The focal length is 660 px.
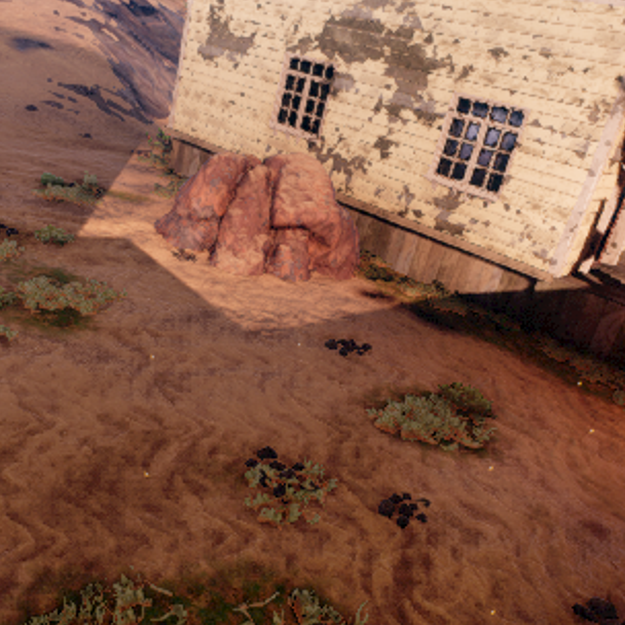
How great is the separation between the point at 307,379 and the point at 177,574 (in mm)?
3447

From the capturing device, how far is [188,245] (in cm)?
1087

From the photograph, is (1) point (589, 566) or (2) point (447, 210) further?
(2) point (447, 210)

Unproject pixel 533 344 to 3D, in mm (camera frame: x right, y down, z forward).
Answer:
(3464, 504, 10665)

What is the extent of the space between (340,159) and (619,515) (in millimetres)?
8661

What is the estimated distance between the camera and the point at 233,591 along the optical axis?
4.30 m

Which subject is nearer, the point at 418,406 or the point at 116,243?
the point at 418,406

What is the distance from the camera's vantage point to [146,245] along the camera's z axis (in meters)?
10.5

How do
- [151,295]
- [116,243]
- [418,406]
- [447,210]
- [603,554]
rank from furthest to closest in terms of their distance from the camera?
[447,210] > [116,243] > [151,295] > [418,406] > [603,554]

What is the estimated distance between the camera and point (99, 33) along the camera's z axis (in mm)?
25017

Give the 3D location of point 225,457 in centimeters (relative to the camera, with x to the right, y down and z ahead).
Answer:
(-77, 125, 563)

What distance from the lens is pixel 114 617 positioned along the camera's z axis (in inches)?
146

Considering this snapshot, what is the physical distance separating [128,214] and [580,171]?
767cm

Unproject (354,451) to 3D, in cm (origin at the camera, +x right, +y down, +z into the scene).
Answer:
(38, 132, 631)

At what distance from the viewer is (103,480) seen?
4979 mm

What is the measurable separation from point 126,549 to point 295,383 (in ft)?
10.6

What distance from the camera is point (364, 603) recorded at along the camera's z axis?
14.0ft

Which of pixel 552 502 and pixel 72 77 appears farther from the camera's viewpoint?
pixel 72 77

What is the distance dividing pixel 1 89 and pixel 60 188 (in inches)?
328

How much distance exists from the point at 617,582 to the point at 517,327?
240 inches

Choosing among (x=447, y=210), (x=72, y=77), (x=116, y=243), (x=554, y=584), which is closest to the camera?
(x=554, y=584)

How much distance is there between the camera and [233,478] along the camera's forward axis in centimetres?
542

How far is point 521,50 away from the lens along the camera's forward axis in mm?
10739
